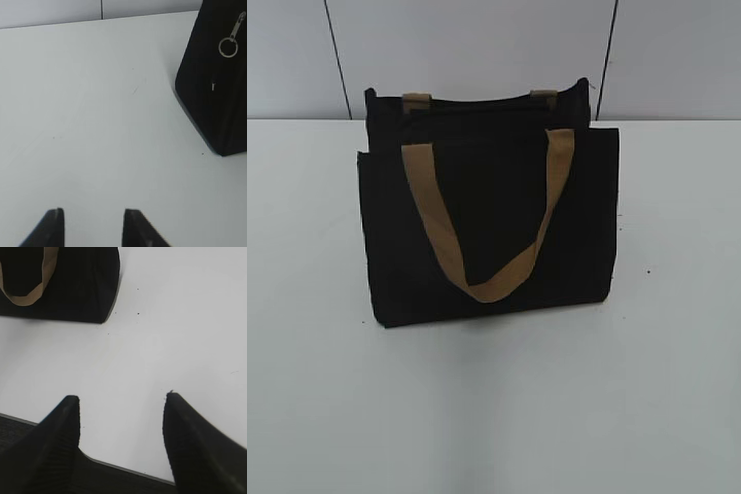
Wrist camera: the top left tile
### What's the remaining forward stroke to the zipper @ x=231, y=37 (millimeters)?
266mm.

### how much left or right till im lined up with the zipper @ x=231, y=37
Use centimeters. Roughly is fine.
Right by 15cm.

